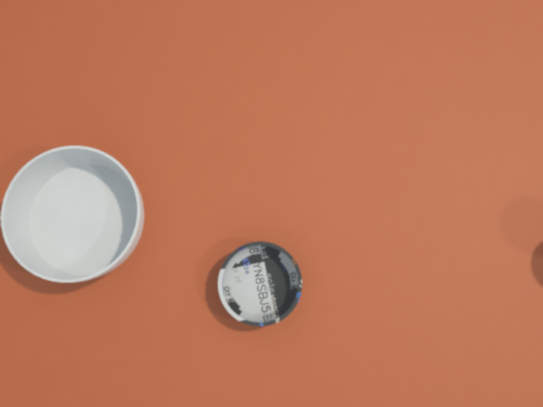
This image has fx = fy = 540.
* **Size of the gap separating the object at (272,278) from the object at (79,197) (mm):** 53 millimetres
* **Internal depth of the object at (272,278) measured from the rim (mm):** 13 millimetres
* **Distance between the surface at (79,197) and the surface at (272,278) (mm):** 133 millimetres
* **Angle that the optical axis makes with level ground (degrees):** 80 deg
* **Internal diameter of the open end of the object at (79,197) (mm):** 78 millimetres
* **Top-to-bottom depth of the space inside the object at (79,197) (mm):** 26 millimetres
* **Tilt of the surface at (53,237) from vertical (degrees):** 90 deg
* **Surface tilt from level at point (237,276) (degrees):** 0 deg
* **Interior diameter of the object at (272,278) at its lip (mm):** 46 millimetres
